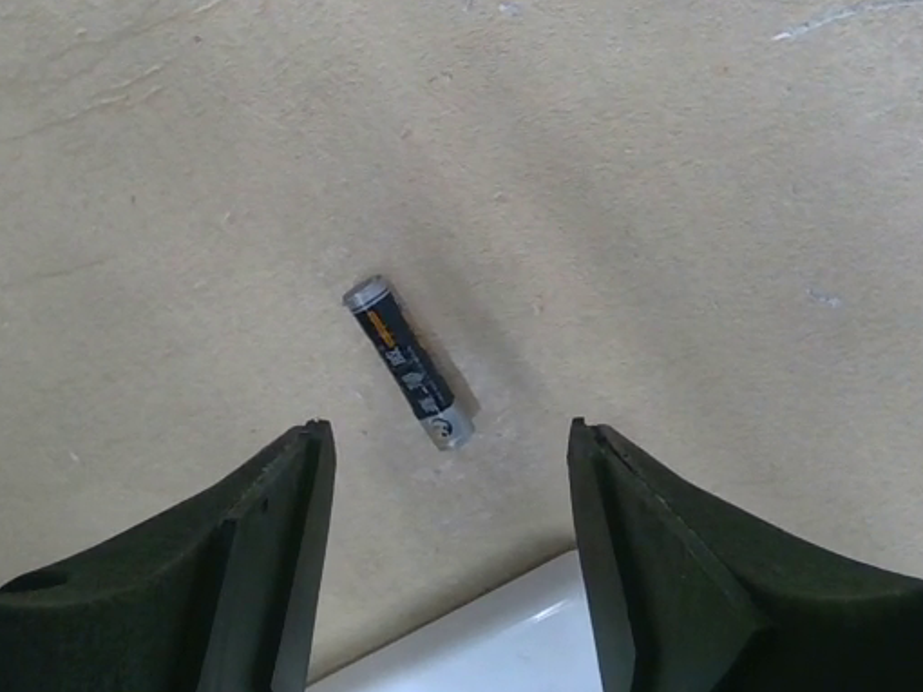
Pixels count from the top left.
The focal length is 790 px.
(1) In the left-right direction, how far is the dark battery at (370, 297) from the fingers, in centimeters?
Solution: left by 1.8 centimeters
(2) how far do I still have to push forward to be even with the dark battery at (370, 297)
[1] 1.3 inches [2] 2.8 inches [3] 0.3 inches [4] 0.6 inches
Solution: 1
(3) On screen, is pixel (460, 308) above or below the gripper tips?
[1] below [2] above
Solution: 2
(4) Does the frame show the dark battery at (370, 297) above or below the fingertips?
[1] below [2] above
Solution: 2
